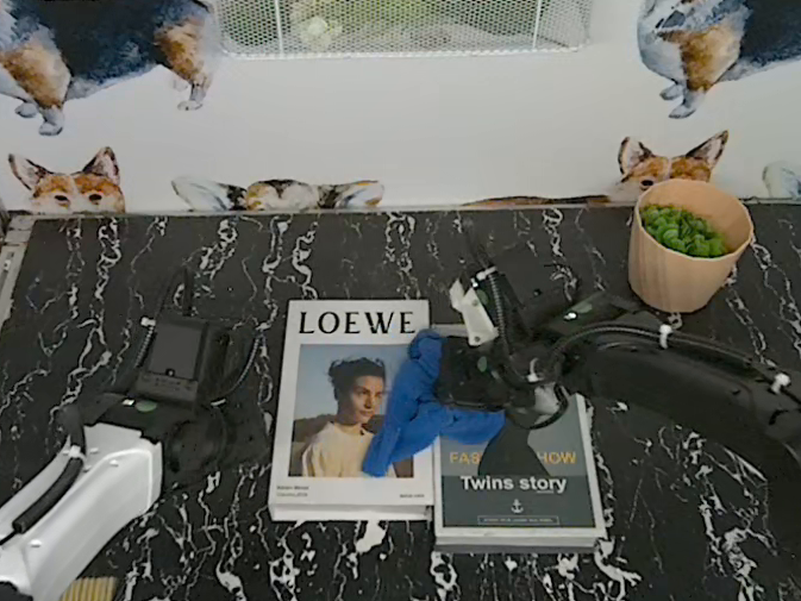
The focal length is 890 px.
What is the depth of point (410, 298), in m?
1.148
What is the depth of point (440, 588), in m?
0.901
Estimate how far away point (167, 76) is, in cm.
111.2
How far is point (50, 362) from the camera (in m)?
1.088
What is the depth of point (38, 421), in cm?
103.4
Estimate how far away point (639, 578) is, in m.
0.906
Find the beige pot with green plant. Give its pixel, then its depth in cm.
(688, 238), 105.3 cm
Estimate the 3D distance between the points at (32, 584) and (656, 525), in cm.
67.6
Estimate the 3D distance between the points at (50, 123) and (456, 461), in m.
0.682
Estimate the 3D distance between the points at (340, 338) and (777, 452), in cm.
61.7
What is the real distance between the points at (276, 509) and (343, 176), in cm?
50.0
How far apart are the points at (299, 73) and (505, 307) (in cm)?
49.4
